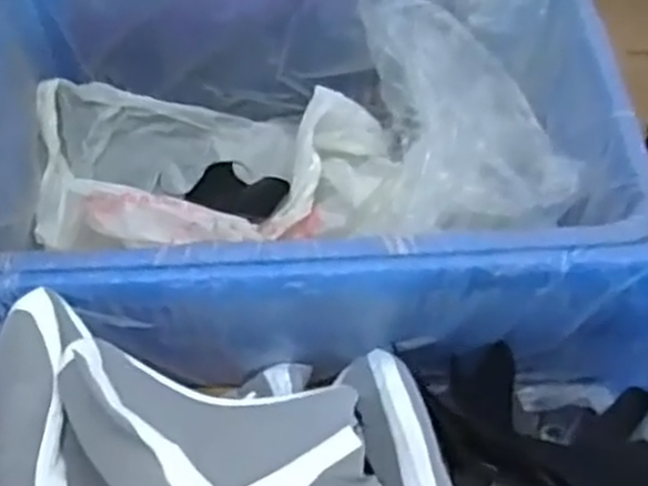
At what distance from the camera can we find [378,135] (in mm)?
933

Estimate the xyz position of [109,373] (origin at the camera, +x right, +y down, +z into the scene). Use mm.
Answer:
(-161, 96, 592)

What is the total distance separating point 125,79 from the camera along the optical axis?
38.06 inches

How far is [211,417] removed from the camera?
1.928 feet

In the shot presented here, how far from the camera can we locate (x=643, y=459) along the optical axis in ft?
2.37

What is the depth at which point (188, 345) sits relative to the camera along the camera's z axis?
0.70 m

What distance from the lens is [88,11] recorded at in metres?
0.89

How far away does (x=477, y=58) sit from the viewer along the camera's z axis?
83.5 cm

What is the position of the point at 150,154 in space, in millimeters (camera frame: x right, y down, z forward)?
(-230, -114, 1043)

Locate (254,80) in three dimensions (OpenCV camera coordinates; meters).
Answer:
(-0.088, -0.194, 0.971)

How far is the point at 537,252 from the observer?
0.63 metres

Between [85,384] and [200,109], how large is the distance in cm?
53.5

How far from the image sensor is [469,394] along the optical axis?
0.70m

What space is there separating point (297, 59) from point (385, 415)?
479 mm
